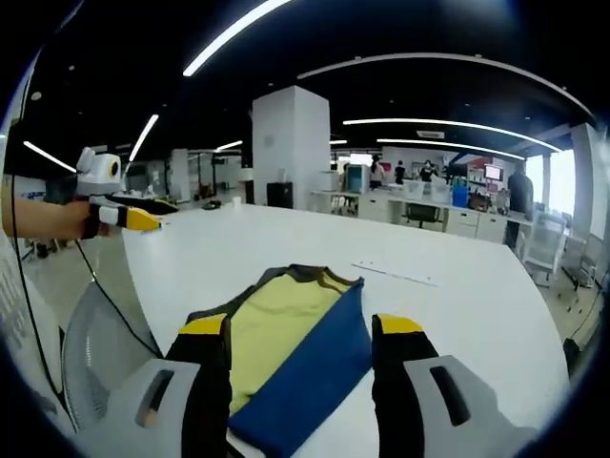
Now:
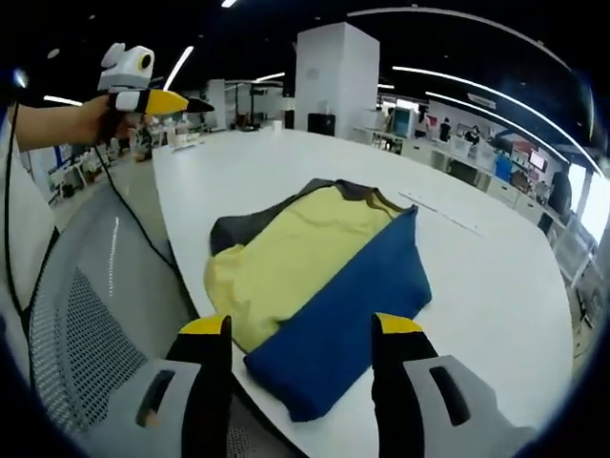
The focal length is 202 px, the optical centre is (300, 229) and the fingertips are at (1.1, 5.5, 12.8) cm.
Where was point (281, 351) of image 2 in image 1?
[255, 413]
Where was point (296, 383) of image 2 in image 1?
[269, 434]
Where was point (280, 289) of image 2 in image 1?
[247, 370]
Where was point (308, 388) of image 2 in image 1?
[278, 437]
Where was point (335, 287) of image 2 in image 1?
[293, 361]
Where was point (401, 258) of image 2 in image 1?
[349, 330]
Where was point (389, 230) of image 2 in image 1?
[338, 306]
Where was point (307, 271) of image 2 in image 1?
[267, 354]
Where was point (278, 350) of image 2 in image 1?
[253, 412]
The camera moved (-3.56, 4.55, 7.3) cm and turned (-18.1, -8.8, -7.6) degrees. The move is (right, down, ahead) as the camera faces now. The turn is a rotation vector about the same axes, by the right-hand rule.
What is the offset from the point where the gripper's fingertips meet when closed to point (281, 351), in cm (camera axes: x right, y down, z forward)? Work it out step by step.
Same point in image 1: (255, 413)
Lens distortion: too large to triangulate
Depth ≈ 16.2 cm
Right of the camera ≈ -1.8 cm
Down from the camera ≈ 11.3 cm
Offset = (right, down, depth) - fingertips = (-1.8, 11.3, 16.2) - (1.1, 5.5, 12.8) = (-2.9, 5.8, 3.4) cm
Between the fingers? no
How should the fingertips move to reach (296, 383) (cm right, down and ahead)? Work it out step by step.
Same point in image 1: (269, 434)
Lens distortion: too large to triangulate
Depth ≈ 13.9 cm
Right of the camera ≈ -0.3 cm
Down from the camera ≈ 13.4 cm
Offset = (right, down, depth) - fingertips = (-0.3, 13.4, 13.9) - (1.1, 5.5, 12.8) = (-1.4, 7.9, 1.1) cm
Between the fingers? no
